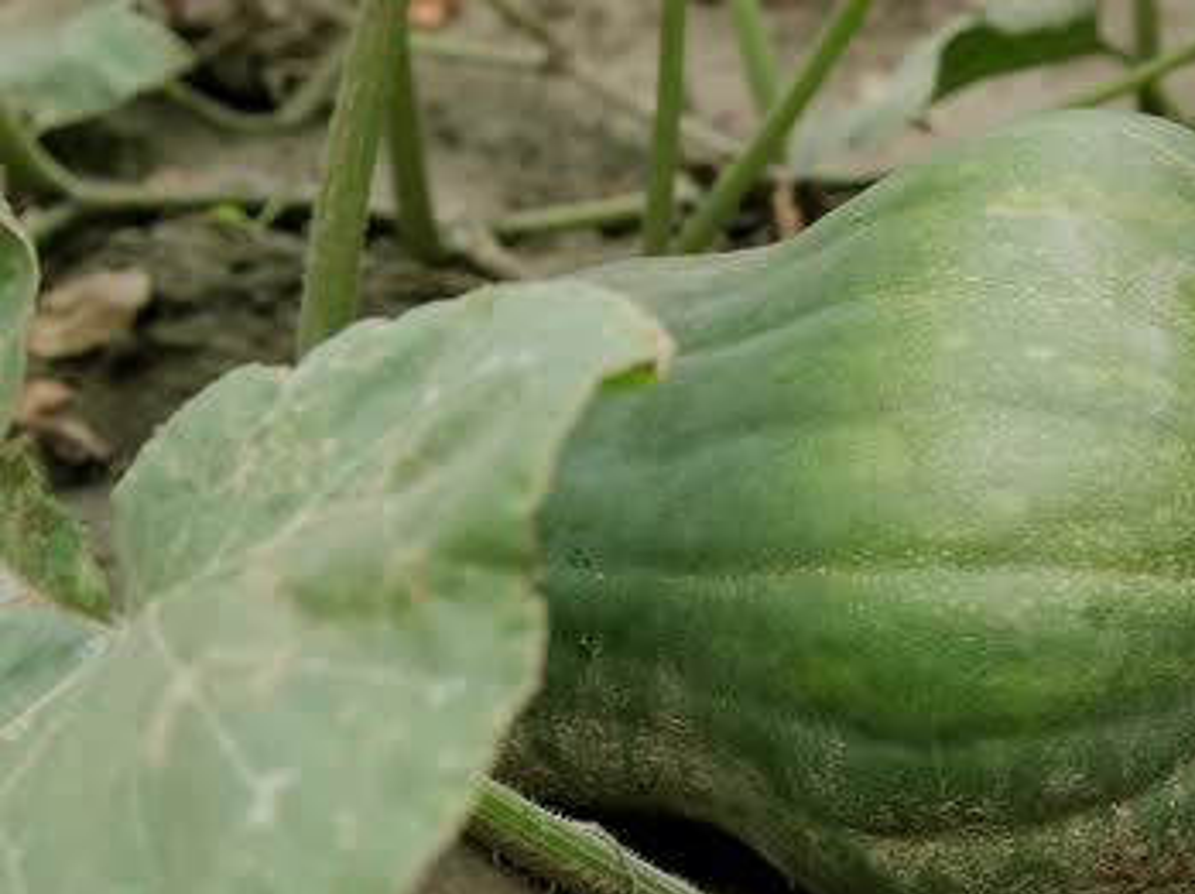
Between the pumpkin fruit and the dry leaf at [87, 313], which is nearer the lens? the pumpkin fruit
